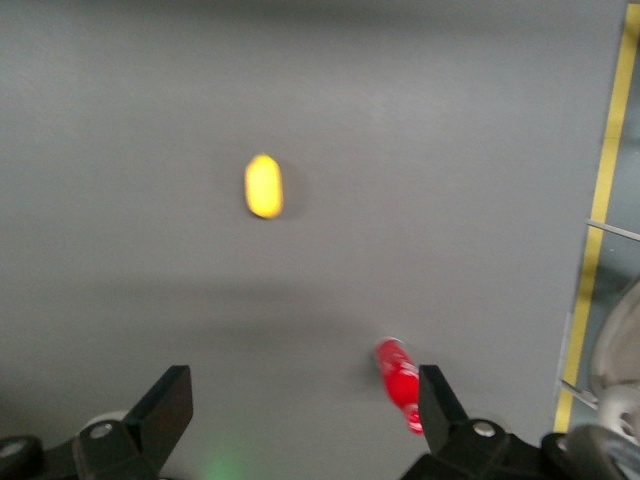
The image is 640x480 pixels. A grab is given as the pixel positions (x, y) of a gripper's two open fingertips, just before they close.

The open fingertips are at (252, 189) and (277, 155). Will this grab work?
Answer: No

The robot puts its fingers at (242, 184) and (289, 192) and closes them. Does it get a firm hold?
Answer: Yes

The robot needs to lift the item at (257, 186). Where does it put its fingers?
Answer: [[243, 185], [288, 186]]

